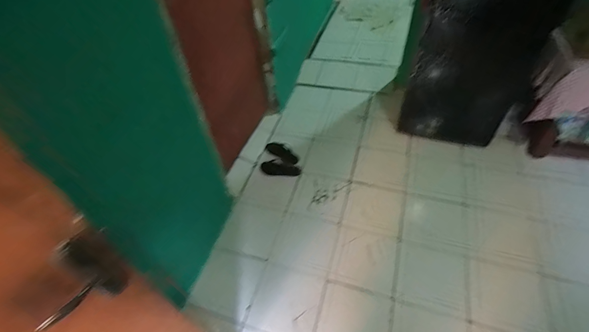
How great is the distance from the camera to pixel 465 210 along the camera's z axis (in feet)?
5.501

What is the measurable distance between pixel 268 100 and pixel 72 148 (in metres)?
1.747

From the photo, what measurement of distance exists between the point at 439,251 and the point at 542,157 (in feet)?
3.383

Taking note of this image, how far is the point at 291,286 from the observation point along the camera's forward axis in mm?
1452

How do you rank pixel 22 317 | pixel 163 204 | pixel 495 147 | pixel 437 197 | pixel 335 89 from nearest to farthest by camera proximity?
pixel 22 317 < pixel 163 204 < pixel 437 197 < pixel 495 147 < pixel 335 89

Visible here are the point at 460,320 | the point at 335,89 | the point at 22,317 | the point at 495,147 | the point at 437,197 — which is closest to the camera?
the point at 22,317

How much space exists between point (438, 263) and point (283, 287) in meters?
0.738

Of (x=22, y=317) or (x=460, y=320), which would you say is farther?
(x=460, y=320)

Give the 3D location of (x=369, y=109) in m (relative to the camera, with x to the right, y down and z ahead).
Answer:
(0.538, -0.413, 2.253)

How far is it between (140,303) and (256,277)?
92.2cm

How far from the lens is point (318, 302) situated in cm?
138.9

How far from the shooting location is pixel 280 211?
1707 millimetres

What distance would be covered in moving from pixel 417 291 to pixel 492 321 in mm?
296

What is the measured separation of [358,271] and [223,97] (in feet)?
4.050

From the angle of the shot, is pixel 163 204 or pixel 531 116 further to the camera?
pixel 531 116

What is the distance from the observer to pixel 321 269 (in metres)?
1.480

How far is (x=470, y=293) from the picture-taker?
1.385 meters

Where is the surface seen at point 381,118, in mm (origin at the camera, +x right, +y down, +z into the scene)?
(593, -331, 2151)

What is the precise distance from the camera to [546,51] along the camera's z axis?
5.960 feet

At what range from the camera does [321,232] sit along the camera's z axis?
1606 millimetres

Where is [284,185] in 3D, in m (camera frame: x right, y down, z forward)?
(-0.064, 0.118, 1.842)

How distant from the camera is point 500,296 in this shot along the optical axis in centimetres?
136.8

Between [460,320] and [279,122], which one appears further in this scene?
[279,122]
